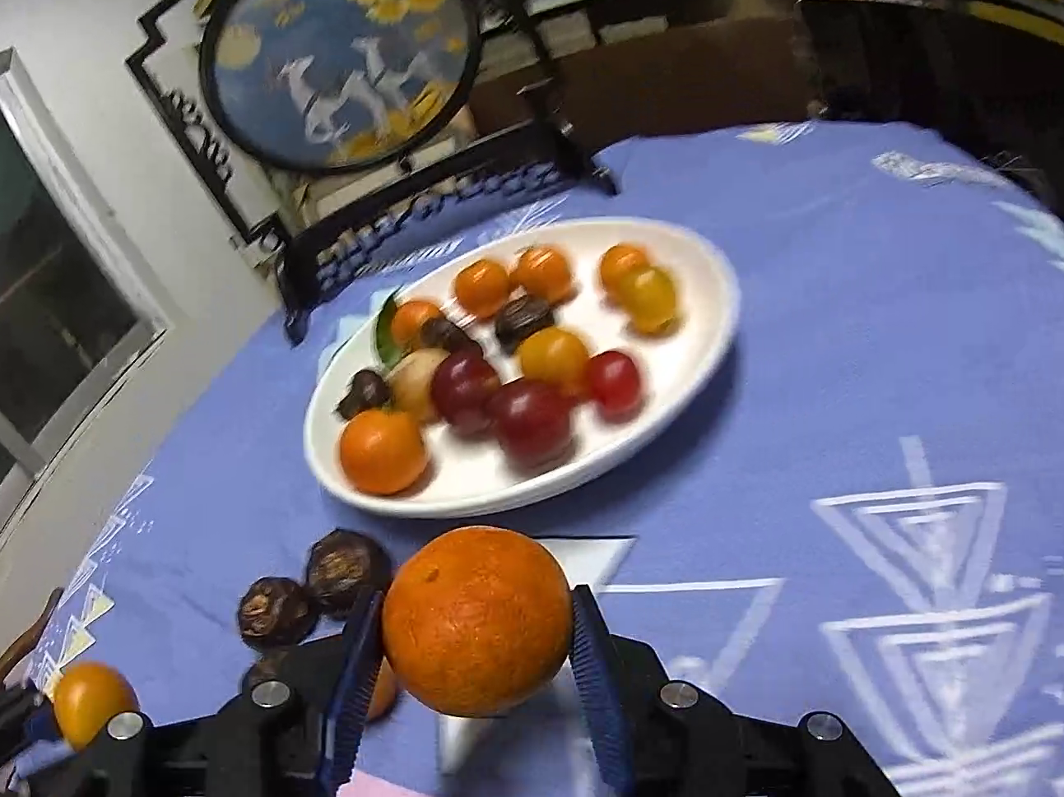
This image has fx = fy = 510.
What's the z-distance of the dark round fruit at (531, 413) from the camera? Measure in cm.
20.8 cm

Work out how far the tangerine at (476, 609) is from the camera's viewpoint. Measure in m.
0.106 m

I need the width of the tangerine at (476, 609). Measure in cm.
4.3 cm

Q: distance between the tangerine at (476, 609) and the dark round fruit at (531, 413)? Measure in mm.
117 mm

